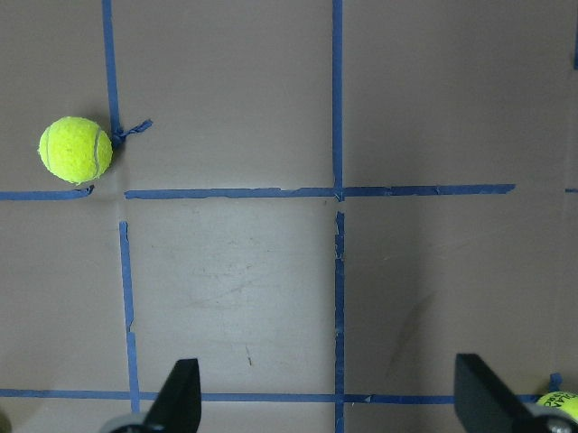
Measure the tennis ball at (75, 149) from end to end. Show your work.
True size: about 6.3 cm
Edge pixels: (50, 171), (101, 128)
Size in pixels = sqrt((101 - 50)^2 + (171 - 128)^2) = 67 px
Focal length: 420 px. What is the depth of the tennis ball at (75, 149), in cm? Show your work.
Depth = focal length * true size / size in pixels = 420 * 6.3 / 67 = 39.5 cm
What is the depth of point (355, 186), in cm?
44.8
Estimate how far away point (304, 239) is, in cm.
45.9
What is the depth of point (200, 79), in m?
0.44
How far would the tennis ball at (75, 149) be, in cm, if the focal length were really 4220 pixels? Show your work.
Depth = focal length * true size / size in pixels = 4220 * 6.3 / 67 = 396.8 cm
